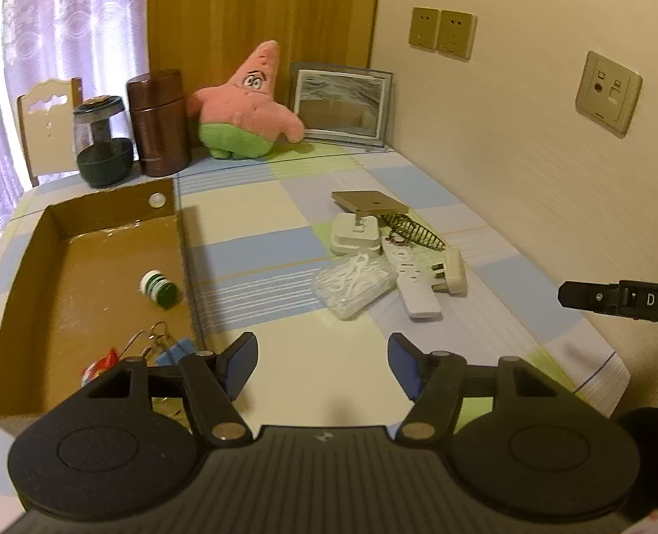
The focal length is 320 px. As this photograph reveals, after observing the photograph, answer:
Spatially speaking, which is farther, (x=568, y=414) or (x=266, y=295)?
(x=266, y=295)

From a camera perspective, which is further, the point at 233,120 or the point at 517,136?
the point at 233,120

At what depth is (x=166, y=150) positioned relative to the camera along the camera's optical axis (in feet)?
1.689

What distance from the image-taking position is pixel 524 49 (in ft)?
1.072

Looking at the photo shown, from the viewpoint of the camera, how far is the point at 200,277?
361 millimetres

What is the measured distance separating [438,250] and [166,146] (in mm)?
498

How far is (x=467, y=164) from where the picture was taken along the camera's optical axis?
1.690 feet

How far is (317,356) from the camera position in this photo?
301 millimetres

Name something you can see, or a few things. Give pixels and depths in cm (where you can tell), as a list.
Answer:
- remote (412, 279): 36.2 cm
- green bottle (158, 288): 30.7 cm
- cardboard tray (24, 283)

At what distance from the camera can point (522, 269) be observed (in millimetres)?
421

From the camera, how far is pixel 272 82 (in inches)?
21.81

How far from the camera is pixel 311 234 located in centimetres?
43.7

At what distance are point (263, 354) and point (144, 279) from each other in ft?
0.512

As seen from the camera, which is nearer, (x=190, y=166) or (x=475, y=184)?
(x=475, y=184)

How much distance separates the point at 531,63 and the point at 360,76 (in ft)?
1.214

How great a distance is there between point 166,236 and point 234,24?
0.446m

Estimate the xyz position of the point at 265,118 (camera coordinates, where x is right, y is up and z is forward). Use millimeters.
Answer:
(-116, 269, 537)

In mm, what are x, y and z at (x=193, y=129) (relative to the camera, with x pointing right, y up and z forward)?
(-273, 277, 572)
